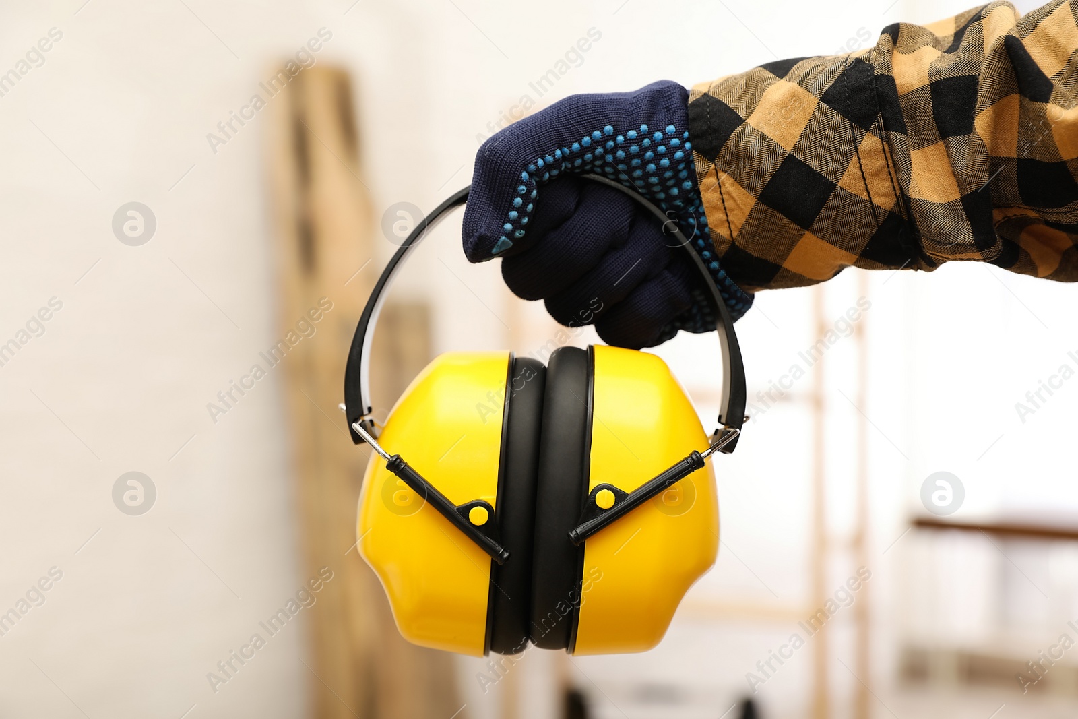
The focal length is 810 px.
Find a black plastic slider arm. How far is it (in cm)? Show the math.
Position in the image: (641, 494)
Edges: (569, 535), (738, 433)
Apparent size = sqrt((738 - 569)^2 + (535 - 433)^2) = 197 px
Actual size: about 6.4 cm
Depth = focal length * actual size / apparent size = 810 * 6.4 / 197 = 26.3 cm
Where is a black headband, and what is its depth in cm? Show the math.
Position in the image: (380, 290)
Edges: (357, 325), (732, 325)
Apparent size = 732 - 357 = 375 px
Actual size: about 13.7 cm
Depth = focal length * actual size / apparent size = 810 * 13.7 / 375 = 29.6 cm
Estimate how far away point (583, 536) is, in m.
0.262
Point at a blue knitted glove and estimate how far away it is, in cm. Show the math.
Position in the image: (596, 217)
Edges: (519, 122), (698, 331)
Apparent size = sqrt((698 - 519)^2 + (331 - 122)^2) = 275 px
Actual size: about 10.7 cm
Depth = focal length * actual size / apparent size = 810 * 10.7 / 275 = 31.5 cm
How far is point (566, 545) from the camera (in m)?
0.267
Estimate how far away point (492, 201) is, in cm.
29.3
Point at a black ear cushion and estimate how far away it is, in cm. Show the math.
Position in the image: (560, 498)
Edges: (551, 647), (571, 347)
Apparent size = sqrt((571 - 551)^2 + (647 - 347)^2) = 301 px
Actual size: about 10.1 cm
Depth = focal length * actual size / apparent size = 810 * 10.1 / 301 = 27.2 cm
